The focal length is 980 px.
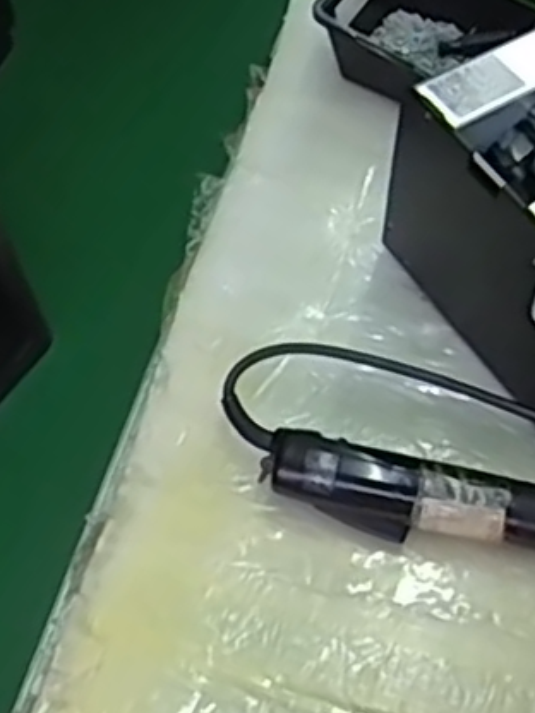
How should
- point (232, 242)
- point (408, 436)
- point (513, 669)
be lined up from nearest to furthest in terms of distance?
point (513, 669) < point (408, 436) < point (232, 242)

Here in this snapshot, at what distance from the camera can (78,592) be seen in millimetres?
529

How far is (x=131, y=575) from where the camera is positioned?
0.530m

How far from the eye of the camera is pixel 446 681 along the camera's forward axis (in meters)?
0.495

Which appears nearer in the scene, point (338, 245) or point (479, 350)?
point (479, 350)

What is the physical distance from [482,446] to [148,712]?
0.236 meters

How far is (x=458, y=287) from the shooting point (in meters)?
0.575

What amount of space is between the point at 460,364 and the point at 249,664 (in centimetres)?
21.7

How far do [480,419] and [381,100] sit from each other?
0.268 meters

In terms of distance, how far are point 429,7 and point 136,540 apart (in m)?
0.456

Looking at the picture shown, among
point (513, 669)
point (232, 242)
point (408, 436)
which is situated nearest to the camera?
point (513, 669)

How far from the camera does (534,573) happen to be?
52.2cm

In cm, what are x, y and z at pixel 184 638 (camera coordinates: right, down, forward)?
(-4.3, 14.7, 51.1)

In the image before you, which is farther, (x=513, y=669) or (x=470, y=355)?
(x=470, y=355)

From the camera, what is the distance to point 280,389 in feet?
1.944

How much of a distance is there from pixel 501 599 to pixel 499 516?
0.154 ft

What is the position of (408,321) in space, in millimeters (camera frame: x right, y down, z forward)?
(90, -22, 614)

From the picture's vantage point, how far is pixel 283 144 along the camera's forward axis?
697mm

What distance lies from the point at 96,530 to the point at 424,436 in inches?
7.68

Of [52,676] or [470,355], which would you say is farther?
[470,355]

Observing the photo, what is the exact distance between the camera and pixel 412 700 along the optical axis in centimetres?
48.9

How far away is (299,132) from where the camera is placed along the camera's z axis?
2.309ft

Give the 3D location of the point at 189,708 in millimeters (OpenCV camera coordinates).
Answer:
(-39, 177, 492)
